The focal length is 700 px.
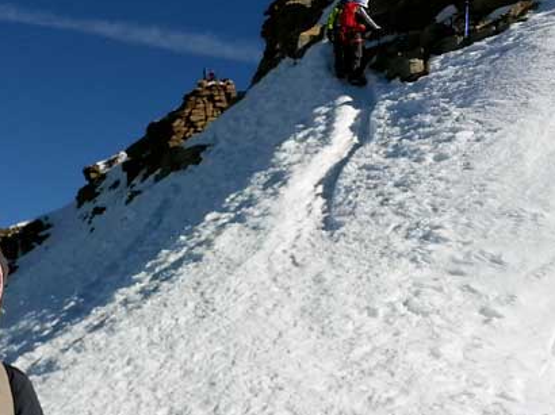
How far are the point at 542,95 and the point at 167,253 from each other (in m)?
9.46

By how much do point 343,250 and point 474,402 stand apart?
546cm

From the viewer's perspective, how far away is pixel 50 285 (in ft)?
73.9

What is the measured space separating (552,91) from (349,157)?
476 centimetres

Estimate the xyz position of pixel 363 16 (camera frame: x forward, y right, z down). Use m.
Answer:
(25.52, 2.83, -6.62)

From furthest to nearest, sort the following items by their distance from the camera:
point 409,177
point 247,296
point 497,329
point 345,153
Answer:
point 345,153 → point 409,177 → point 247,296 → point 497,329

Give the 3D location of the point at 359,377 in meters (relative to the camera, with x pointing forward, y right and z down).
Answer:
(10.04, 1.08, 2.36)

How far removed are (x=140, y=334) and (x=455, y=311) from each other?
5852 mm

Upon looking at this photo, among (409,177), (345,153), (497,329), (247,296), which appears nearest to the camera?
(497,329)

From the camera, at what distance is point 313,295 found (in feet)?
42.1

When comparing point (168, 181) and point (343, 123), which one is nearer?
point (343, 123)

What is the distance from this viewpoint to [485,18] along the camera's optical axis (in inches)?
948

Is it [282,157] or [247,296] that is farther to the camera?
[282,157]

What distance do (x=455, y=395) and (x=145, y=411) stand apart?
176 inches

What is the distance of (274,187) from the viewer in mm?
18379

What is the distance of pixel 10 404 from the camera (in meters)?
3.30

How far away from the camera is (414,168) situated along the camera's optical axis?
16628mm

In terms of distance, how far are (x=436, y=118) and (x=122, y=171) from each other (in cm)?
2010

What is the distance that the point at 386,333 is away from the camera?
11017 mm

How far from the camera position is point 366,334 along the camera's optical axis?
11.1 meters

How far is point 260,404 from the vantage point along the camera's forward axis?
32.8ft

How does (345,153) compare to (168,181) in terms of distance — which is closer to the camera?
(345,153)

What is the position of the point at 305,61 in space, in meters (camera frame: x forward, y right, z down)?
(27.43, 0.92, -5.53)
